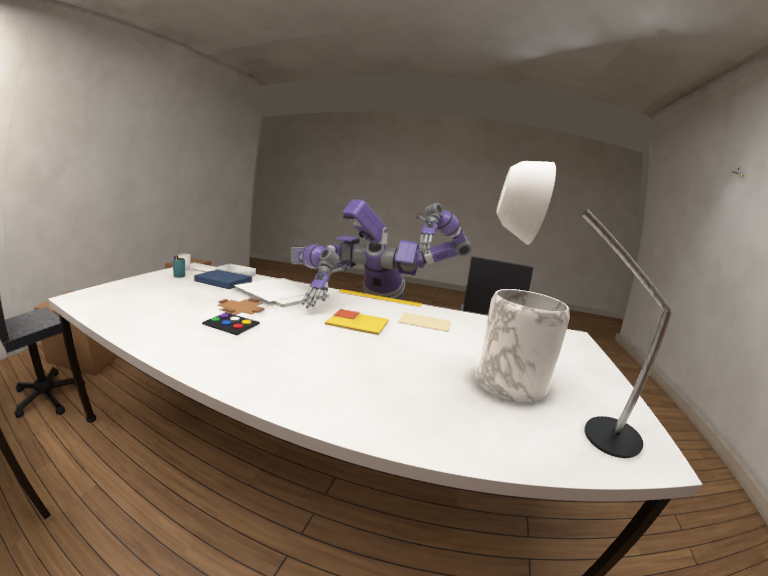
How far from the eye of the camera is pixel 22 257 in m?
1.431

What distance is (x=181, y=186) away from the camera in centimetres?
312.4

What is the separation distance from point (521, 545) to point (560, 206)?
5258 millimetres

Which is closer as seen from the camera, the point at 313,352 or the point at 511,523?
the point at 313,352

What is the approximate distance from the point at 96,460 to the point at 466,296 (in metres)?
2.382

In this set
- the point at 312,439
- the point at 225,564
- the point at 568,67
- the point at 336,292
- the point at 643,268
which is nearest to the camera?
the point at 312,439

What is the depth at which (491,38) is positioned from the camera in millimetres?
2295

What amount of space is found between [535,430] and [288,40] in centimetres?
384.7

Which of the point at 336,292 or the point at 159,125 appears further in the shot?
the point at 159,125

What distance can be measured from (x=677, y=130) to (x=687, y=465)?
3.645 metres

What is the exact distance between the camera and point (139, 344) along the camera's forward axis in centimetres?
84.1

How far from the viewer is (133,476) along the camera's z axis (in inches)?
38.96

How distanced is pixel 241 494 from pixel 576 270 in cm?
573.0

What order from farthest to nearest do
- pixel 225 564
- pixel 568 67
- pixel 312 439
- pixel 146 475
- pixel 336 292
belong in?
pixel 568 67, pixel 336 292, pixel 146 475, pixel 225 564, pixel 312 439

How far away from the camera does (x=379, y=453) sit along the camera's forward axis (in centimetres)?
59.5

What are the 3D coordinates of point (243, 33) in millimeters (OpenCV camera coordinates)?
(-1448, -2623, 2410)

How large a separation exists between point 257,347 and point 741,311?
306.2 cm

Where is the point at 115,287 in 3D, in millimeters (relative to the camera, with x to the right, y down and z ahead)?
(-1424, -3, 1315)

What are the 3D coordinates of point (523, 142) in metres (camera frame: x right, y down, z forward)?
(2.388, -2.491, 4.838)

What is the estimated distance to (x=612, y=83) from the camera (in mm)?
2391

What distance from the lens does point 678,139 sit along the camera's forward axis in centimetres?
219.4

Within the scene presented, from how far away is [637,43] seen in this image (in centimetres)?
154.7

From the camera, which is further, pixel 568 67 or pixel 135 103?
pixel 568 67
